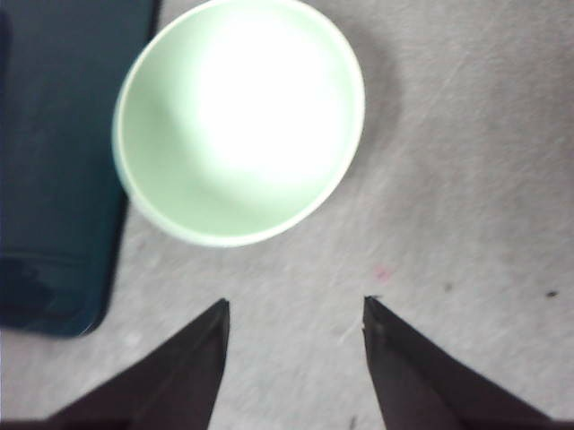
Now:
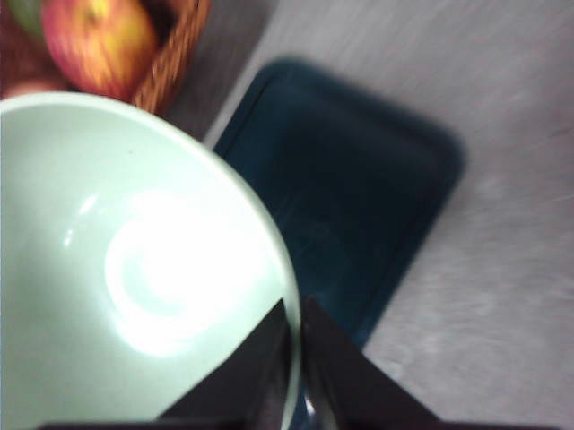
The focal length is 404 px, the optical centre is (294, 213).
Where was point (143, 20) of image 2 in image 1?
out of view
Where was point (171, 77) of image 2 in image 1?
out of view
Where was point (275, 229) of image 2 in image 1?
moved
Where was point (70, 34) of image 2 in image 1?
out of view
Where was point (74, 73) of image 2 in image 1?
out of view
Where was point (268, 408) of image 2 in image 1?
on the gripper
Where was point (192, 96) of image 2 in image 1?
out of view
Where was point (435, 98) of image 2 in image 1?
out of view
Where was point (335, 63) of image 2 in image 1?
out of view
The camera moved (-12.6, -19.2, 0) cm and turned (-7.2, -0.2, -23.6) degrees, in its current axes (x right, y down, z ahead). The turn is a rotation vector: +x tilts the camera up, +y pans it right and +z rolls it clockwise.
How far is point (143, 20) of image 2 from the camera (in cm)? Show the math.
In image 1: out of view, so can't triangulate
Depth: about 26.5 cm
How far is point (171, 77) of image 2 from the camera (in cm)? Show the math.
In image 1: out of view, so can't triangulate
Depth: about 25.9 cm
